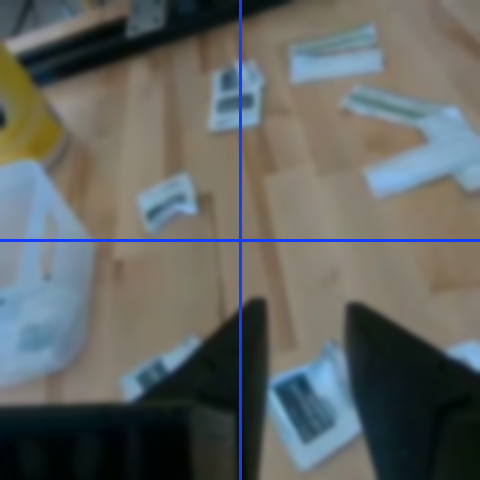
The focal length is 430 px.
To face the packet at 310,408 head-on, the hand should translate 0 inches right and 5 inches down.
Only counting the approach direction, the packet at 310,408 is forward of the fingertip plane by 4 inches.
